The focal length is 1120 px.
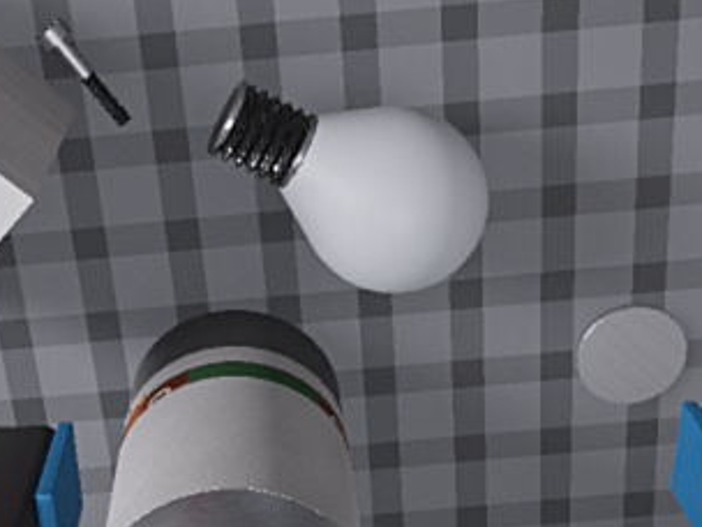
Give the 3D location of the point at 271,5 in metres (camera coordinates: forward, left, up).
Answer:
(0.192, 0.014, 0.045)

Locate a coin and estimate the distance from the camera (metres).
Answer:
(631,352), 0.225 metres

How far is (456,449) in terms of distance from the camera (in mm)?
233

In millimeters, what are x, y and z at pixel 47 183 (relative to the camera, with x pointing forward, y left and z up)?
(202, 56, 15)

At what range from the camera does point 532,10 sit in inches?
7.75

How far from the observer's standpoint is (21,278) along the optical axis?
0.686ft

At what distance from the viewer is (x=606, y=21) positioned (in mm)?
199

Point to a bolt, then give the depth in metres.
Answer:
[81,68], 0.189 metres

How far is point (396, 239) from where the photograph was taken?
17.8 centimetres

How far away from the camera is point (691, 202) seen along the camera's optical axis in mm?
215

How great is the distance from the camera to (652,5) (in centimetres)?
19.9

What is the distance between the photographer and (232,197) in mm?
206

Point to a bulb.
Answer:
[366,186]
